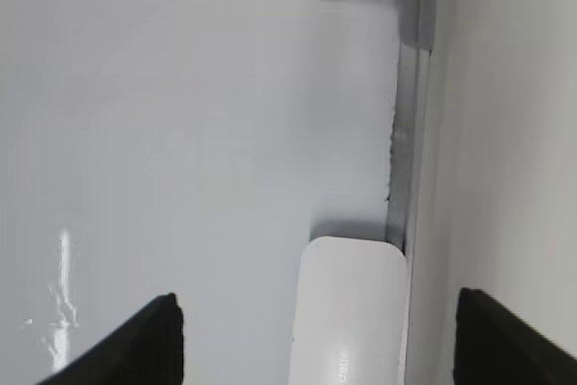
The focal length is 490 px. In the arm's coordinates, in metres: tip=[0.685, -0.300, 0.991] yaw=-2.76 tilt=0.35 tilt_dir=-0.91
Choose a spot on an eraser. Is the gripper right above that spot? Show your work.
Eraser: at (344, 349)
Going straight down, the gripper lands at: (340, 237)
Offset right in the picture ≈ 0.002 m
Offset up in the picture ≈ -0.071 m
Picture right, in the arm's axes = (cos(yaw), sin(yaw)) = (cos(-2.76), sin(-2.76)) = (-0.928, -0.372)
Picture up, in the arm's axes = (-sin(yaw), cos(yaw)) = (0.372, -0.928)
Move = offset right × picture right + offset up × picture up = 0.002 × (-0.928, -0.372) + (-0.071) × (0.372, -0.928) = (-0.028, 0.065) m
Goal = tip + move = (0.685, -0.300) + (-0.028, 0.065) = (0.657, -0.235) m
Distance to move = √((-0.028)² + 0.065²) = 0.071 m
Lined up (within 0.02 m)? 0.071 ≥ 0.02, so no
